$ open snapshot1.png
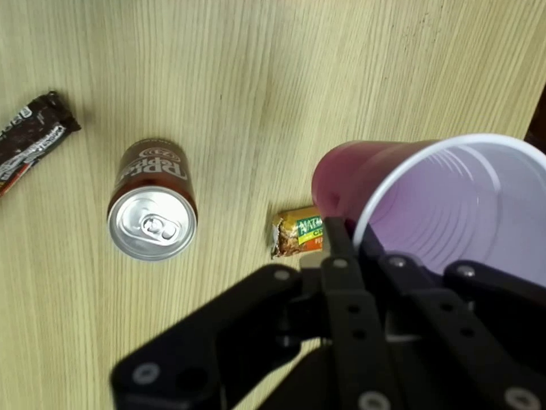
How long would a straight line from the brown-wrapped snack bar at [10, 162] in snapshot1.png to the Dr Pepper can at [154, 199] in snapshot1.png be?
14 centimetres
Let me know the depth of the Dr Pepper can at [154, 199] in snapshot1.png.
26 centimetres
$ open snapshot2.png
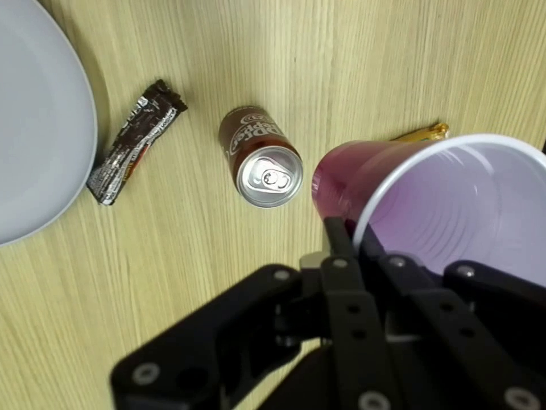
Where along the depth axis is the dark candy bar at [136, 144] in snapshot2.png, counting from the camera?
38 centimetres
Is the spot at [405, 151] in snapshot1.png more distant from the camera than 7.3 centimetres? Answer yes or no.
yes
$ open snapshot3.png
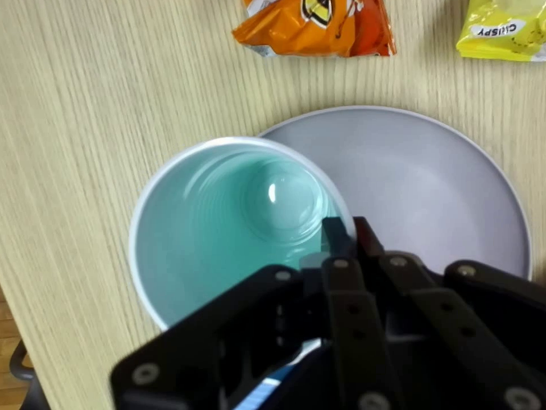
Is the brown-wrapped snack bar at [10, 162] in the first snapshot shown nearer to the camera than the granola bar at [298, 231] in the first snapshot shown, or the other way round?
the brown-wrapped snack bar
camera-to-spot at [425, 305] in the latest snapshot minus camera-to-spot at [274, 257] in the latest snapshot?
-15 centimetres
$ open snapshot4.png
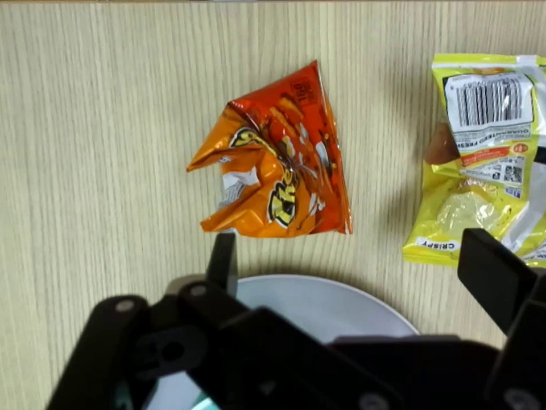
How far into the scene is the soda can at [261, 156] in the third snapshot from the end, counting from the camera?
31 centimetres
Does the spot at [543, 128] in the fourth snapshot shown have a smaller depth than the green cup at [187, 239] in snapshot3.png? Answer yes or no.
no
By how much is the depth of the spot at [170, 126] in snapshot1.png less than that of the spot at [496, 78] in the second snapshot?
9 centimetres
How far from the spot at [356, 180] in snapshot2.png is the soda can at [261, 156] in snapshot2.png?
15 centimetres
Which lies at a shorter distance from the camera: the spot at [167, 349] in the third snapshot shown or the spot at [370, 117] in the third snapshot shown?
the spot at [167, 349] in the third snapshot shown
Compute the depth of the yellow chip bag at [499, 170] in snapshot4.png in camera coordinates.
25 centimetres
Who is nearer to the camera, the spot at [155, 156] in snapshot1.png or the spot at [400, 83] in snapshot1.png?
the spot at [155, 156] in snapshot1.png
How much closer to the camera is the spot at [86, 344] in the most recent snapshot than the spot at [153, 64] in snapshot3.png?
20 centimetres
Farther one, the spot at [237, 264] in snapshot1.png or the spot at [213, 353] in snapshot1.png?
the spot at [237, 264] in snapshot1.png
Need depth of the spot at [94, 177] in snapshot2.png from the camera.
39 centimetres
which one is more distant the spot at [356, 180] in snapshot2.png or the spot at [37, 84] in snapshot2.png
the spot at [37, 84] in snapshot2.png
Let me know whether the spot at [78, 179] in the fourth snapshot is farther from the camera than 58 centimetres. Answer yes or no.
no
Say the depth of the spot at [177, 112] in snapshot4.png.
29 centimetres
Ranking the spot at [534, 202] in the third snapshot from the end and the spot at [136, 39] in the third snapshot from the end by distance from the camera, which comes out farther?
the spot at [136, 39] in the third snapshot from the end
